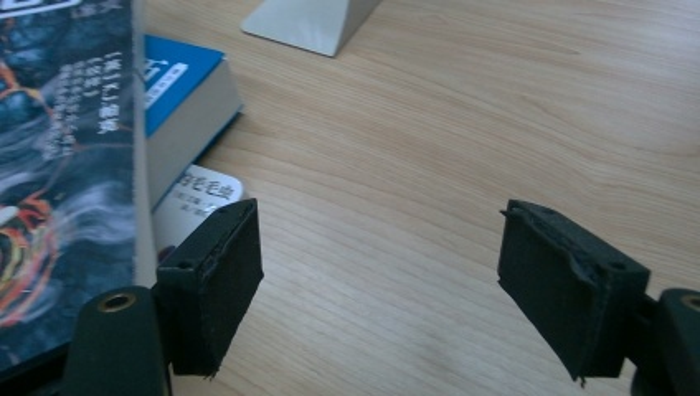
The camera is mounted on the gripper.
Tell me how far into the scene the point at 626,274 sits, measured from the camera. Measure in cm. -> About 6.3cm from the camera.
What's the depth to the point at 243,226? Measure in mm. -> Around 86mm.
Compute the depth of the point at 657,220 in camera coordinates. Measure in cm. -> 17.3cm from the camera.
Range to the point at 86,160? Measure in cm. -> 14.0cm or so.
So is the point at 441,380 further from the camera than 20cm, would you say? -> No
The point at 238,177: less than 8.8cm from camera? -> No
